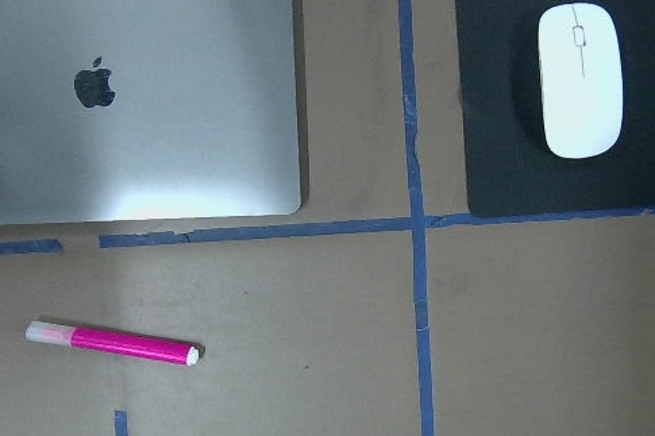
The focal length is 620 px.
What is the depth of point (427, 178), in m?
0.487
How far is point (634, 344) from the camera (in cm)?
49.8
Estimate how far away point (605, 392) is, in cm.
50.1
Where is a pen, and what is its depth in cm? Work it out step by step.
Position in the image: (39, 331)
Edge pixels: (27, 329), (197, 356)
Size in the image = √((197 - 27)² + (356 - 329)²) = 172 px
Real size ≈ 13.9 cm
Depth = focal length × real size / size in the image = 620 × 13.9 / 172 = 50.1 cm
